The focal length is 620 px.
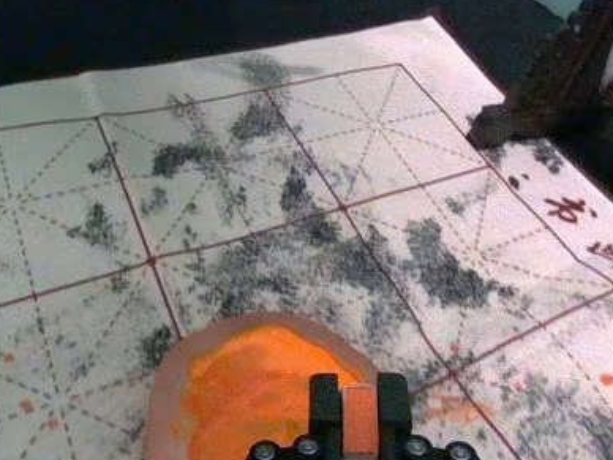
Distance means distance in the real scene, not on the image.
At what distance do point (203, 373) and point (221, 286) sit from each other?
4.9 cm

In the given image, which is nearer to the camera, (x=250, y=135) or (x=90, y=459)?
(x=90, y=459)

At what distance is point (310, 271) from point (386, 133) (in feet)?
0.362

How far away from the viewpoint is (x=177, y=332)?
26.2cm

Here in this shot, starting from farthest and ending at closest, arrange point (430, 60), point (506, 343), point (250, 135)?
point (430, 60)
point (250, 135)
point (506, 343)

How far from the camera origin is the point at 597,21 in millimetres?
309

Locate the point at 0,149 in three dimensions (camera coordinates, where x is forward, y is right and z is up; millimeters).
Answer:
(308, -150, 40)

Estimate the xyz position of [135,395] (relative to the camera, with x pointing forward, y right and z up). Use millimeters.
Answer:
(243, -65, -63)

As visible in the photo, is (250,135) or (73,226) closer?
(73,226)

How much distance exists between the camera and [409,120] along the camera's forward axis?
1.208ft

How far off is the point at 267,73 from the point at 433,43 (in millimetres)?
125

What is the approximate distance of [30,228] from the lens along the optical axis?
28.2 centimetres

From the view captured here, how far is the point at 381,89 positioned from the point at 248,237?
0.147m

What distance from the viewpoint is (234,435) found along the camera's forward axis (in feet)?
0.734

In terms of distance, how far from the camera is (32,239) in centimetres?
27.9

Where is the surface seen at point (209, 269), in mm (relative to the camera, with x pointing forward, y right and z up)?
(282, -43, -17)

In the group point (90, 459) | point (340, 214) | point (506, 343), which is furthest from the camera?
point (340, 214)

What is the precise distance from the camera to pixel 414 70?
0.402 m

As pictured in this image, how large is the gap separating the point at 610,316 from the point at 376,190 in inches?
5.02

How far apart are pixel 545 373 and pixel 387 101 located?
0.614ft

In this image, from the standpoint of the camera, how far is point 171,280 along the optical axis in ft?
0.902

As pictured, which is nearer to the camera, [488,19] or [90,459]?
[90,459]

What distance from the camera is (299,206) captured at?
0.313 meters
